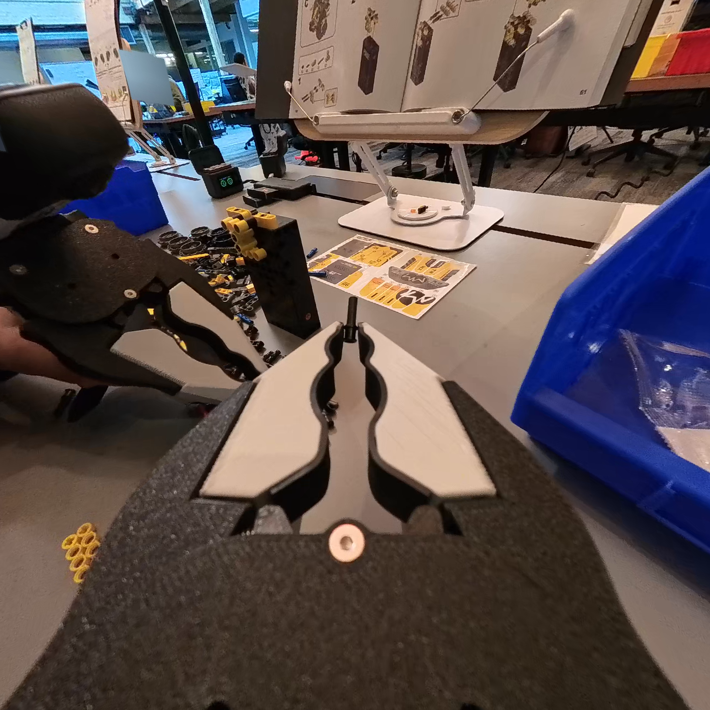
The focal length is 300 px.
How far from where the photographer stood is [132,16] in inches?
184.65

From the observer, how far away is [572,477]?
0.172 metres

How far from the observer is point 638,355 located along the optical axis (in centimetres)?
22.1

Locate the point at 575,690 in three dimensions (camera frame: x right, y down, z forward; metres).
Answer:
(0.028, 0.043, 0.038)

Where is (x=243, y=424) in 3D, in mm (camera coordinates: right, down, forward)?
(-30, 19, 81)

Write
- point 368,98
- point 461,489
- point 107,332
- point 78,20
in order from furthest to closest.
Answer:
point 78,20 > point 368,98 > point 107,332 > point 461,489

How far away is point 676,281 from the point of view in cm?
28.9

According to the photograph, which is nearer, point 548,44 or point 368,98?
point 548,44

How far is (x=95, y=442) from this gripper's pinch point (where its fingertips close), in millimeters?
222

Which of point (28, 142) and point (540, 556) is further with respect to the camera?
point (28, 142)

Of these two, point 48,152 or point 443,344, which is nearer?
point 48,152

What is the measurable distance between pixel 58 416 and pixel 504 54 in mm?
484

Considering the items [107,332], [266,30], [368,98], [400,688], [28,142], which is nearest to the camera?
[400,688]

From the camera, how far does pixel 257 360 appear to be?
0.213m

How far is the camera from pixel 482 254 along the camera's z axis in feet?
1.228

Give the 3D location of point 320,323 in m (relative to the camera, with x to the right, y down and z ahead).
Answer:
(-0.034, -0.031, 0.296)

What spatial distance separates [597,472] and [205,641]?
0.174 metres

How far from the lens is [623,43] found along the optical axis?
0.716 ft

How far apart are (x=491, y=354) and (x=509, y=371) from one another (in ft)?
0.068

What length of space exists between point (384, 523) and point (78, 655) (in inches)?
5.62

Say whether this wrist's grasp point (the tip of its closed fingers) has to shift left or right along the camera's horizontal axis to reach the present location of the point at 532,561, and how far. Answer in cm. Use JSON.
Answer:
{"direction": "right", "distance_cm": 3.2}

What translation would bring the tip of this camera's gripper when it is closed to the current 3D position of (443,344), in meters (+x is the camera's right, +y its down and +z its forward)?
(0.078, 0.005, 0.111)

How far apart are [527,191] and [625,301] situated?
297.8cm

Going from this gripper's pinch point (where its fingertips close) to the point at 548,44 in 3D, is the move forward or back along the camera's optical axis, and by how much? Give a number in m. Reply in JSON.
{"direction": "forward", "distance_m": 0.088}

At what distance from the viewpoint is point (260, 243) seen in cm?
23.4

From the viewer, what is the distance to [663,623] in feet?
0.412

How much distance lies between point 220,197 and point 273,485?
2.549 ft
